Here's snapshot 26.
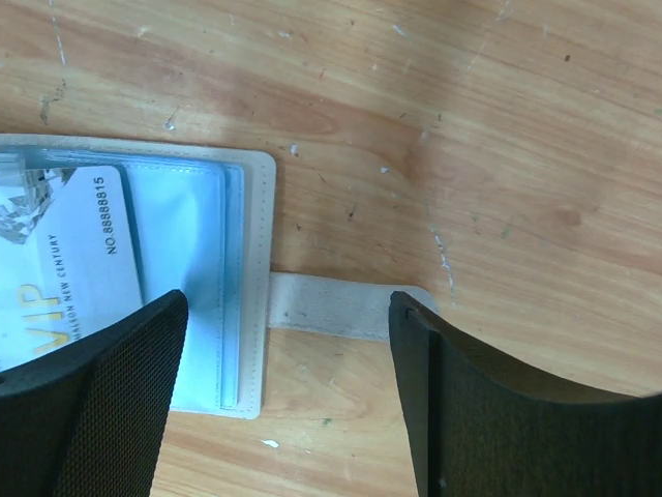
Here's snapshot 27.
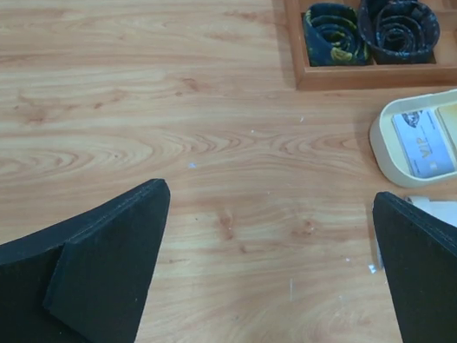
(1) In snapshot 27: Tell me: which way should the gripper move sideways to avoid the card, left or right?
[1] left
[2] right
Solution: [1]
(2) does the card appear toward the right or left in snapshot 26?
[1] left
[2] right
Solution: [1]
